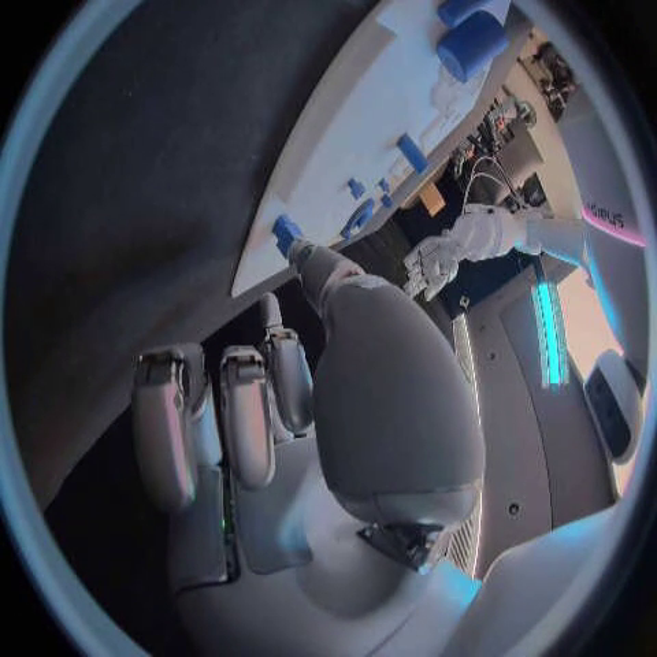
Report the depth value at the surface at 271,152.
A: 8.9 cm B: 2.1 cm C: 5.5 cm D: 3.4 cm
A
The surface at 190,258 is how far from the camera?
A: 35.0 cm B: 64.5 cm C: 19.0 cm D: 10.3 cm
D
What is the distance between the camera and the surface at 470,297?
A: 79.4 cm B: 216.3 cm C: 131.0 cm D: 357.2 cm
B
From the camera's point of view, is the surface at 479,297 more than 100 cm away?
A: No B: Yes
B
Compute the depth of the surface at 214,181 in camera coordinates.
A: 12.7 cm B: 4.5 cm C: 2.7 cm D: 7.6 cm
D
